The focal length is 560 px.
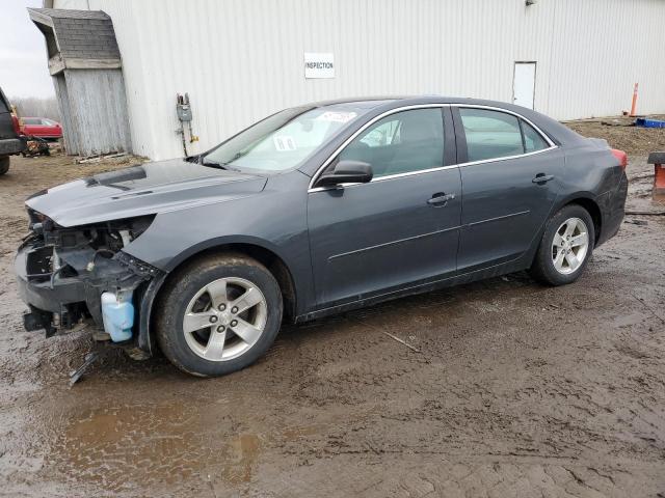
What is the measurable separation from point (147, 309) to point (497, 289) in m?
3.03

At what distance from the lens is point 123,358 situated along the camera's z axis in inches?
143

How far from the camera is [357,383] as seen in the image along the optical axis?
10.8 feet

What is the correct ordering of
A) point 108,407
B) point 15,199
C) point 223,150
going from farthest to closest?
point 15,199 > point 223,150 > point 108,407

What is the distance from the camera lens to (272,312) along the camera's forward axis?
3453 mm

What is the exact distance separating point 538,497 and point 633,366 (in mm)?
1494

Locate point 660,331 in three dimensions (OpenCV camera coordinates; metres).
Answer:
(2.31, 0.58, 3.92)

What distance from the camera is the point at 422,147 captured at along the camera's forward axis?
158 inches

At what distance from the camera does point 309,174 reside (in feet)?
11.6

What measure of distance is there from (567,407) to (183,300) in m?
2.19

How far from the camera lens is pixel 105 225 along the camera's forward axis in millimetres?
3189

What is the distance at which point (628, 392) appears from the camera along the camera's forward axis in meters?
3.14

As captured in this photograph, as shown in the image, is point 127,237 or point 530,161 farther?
point 530,161

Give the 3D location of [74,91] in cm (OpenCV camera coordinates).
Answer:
(-620, -378, 1334)

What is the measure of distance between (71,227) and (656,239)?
19.6ft

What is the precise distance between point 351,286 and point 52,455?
6.43ft

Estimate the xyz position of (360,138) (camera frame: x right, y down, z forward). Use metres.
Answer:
(0.19, -0.75, 3.77)

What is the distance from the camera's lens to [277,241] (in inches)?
133

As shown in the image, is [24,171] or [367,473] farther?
[24,171]

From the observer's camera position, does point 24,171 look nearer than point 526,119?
No

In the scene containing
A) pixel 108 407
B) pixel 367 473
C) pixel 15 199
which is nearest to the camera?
pixel 367 473

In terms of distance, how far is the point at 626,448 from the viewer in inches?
105

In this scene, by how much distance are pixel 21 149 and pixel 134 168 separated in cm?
858
